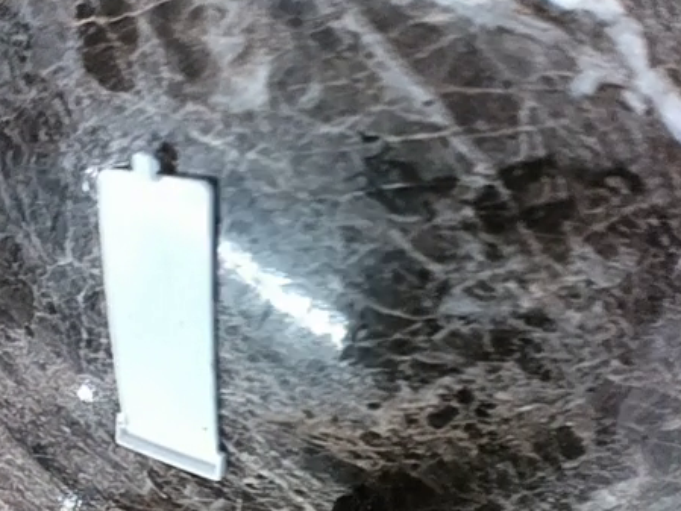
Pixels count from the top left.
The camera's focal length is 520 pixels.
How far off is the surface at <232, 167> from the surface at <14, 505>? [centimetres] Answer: 15.9 cm
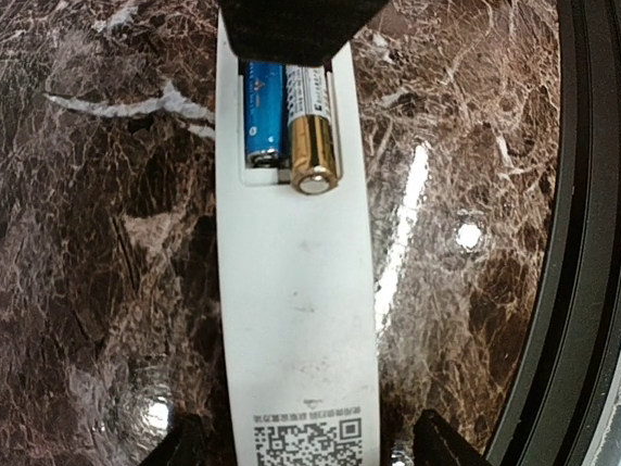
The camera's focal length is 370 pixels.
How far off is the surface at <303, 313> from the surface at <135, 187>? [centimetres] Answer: 6.1 cm
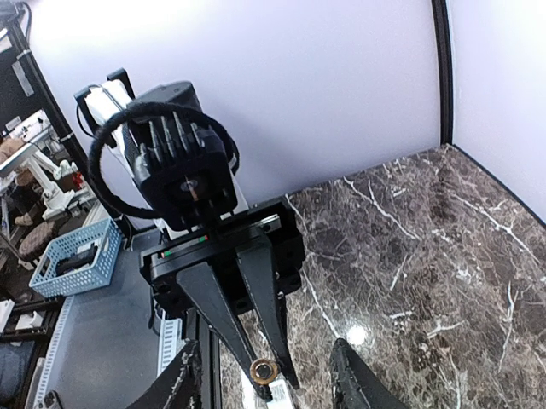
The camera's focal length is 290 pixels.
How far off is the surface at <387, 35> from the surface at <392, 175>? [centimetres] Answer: 36.2 cm
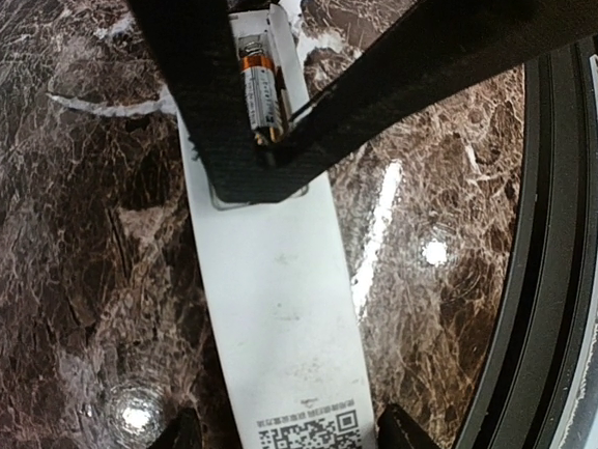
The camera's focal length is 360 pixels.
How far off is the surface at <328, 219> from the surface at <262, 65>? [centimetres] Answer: 4.5 cm
